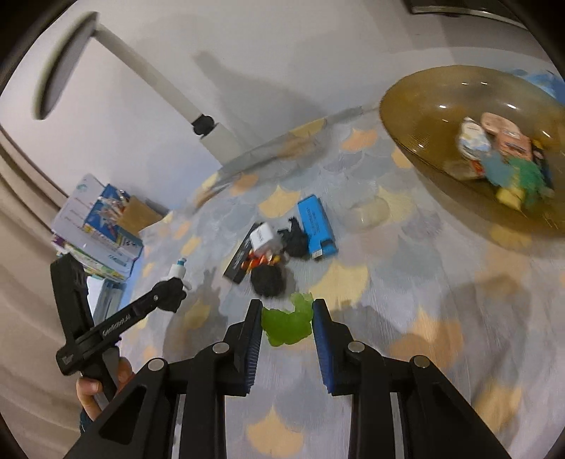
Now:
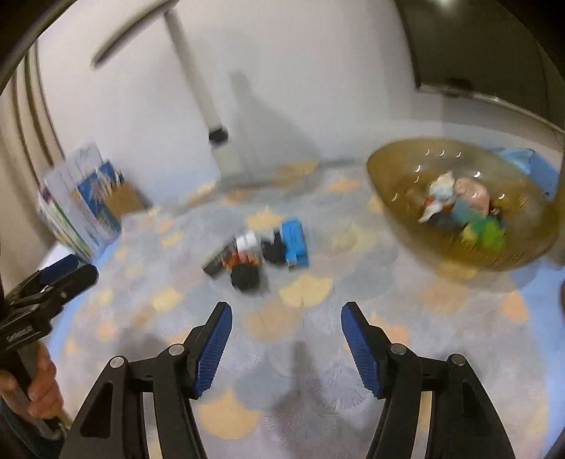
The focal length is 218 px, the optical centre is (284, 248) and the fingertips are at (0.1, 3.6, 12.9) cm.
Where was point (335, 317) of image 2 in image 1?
[376, 317]
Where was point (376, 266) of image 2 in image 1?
[417, 240]
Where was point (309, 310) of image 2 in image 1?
[346, 312]
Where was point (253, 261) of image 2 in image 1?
[273, 259]
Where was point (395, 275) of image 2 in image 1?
[441, 251]
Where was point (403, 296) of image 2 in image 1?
[453, 278]
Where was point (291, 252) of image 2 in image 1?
[314, 239]
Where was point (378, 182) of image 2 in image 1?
[398, 130]
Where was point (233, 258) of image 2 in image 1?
[250, 259]
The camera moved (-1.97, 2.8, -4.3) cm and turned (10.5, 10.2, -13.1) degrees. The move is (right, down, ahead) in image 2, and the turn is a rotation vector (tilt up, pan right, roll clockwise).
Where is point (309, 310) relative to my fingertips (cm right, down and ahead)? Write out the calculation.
Match in image 1: (346, 312)
Lens distortion: small
Corrected for the turn = (346, 312) rotated by (-10.5, -10.2, 13.1) degrees = (288, 364)
Disparity in y = 364 - 310 = 54 px
Pixels from centre = 364 - 248 = 116 px
Depth = (focal length * move down - pixels from centre * move ahead) / disparity = (218 * 2.8 - 116 * (-4.3)) / 54 = (610.4 - (-498.8)) / 54 = 1109.2 / 54 = 20.5 cm
Right of the camera = (x - centre x) * depth / focal length = (309 - 284) * 20.5 / 218 = 2.4 cm
Down from the camera = (y - centre y) * depth / focal length = (310 - 248) * 20.5 / 218 = 5.8 cm
Offset = (right, down, depth) - fingertips = (2.4, 5.8, 20.5) - (0.1, 3.6, 12.9) = (2.3, 2.2, 7.6) cm
Between the fingers? no
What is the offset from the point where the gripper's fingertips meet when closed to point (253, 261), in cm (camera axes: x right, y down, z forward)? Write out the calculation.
Match in image 1: (273, 259)
Lens distortion: small
Corrected for the turn = (273, 259) rotated by (-10.5, -10.2, 13.1) degrees = (226, 293)
Disparity in y = 293 - 261 = 32 px
Pixels from centre = 293 - 248 = 45 px
Depth = (focal length * move down - pixels from centre * move ahead) / disparity = (218 * 2.8 - 45 * (-4.3)) / 32 = (610.4 - (-193.5)) / 32 = 803.9 / 32 = 25.1 cm
Right of the camera = (x - centre x) * depth / focal length = (253 - 284) * 25.1 / 218 = -3.6 cm
Down from the camera = (y - centre y) * depth / focal length = (261 - 248) * 25.1 / 218 = 1.5 cm
Offset = (right, down, depth) - fingertips = (-3.6, 1.5, 25.1) - (0.1, 3.6, 12.9) = (-3.7, -2.1, 12.2) cm
Between the fingers? no
